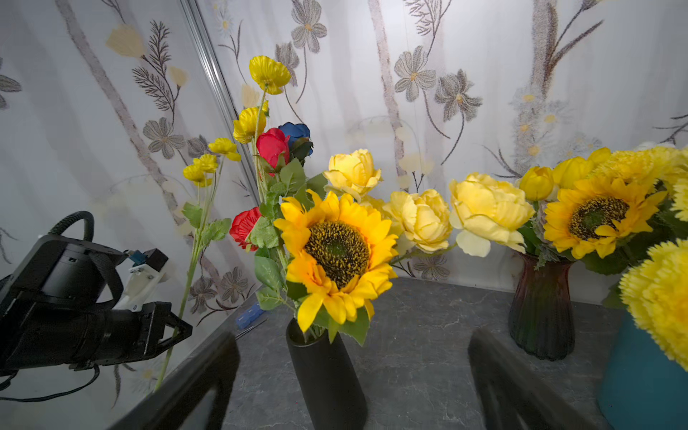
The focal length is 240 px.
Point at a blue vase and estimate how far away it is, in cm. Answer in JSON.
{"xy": [624, 404], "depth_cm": 32.7}
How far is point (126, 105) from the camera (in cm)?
59.8
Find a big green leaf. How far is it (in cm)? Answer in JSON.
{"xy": [268, 273], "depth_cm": 39.6}
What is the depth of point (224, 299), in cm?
80.7
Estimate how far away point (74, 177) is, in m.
0.527
